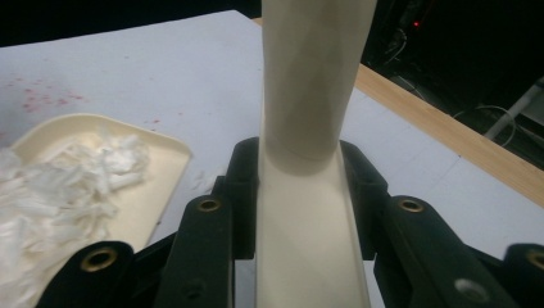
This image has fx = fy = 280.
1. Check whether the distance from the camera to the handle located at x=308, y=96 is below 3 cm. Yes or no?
No.
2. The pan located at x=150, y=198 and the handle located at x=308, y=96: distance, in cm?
Approximately 16.7 cm.
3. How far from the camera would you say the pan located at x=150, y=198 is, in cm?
Approximately 20.3 cm.
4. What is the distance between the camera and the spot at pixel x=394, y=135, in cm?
Approximately 29.5 cm.
